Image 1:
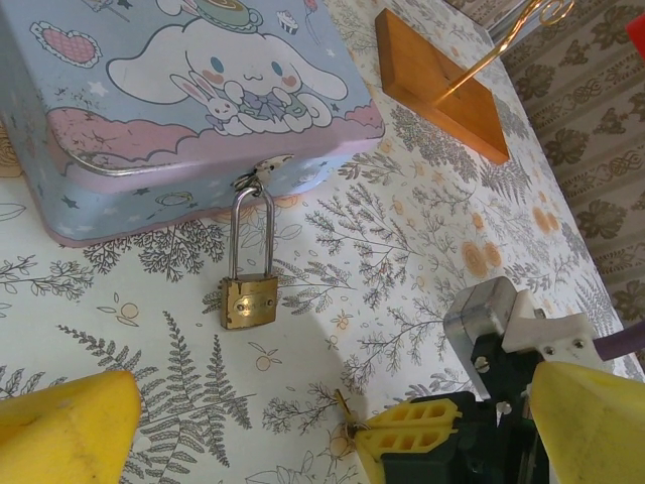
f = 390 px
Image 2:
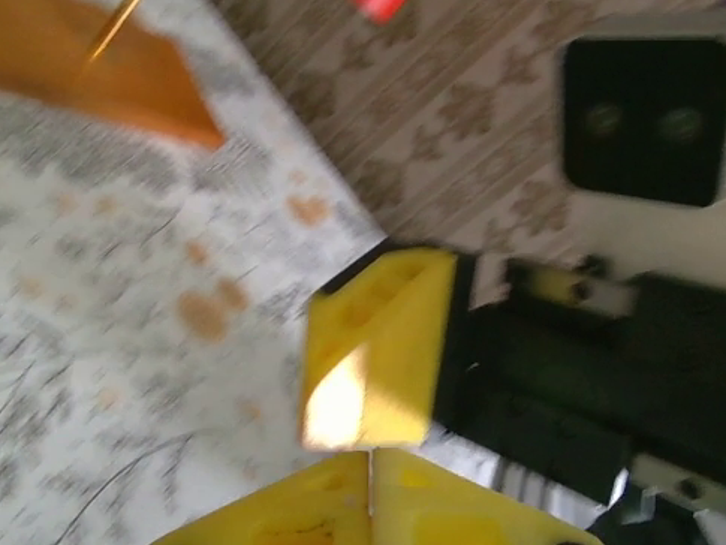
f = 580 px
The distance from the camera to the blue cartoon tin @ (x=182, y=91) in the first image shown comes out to 155 mm.
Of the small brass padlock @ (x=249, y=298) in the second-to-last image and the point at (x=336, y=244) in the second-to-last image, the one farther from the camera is the point at (x=336, y=244) in the second-to-last image.
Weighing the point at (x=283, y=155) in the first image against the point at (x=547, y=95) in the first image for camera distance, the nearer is the point at (x=283, y=155) in the first image.
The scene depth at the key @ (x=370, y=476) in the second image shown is 80 mm.
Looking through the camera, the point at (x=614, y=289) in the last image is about 161 mm away.
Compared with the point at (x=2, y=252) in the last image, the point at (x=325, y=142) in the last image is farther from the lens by 461 mm.
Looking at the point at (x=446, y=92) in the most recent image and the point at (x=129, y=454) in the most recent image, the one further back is the point at (x=446, y=92) in the most recent image.
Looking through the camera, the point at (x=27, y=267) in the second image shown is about 293 mm away.
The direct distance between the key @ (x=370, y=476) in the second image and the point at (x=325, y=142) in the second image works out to 697 mm.
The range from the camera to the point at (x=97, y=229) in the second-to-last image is 168 mm.
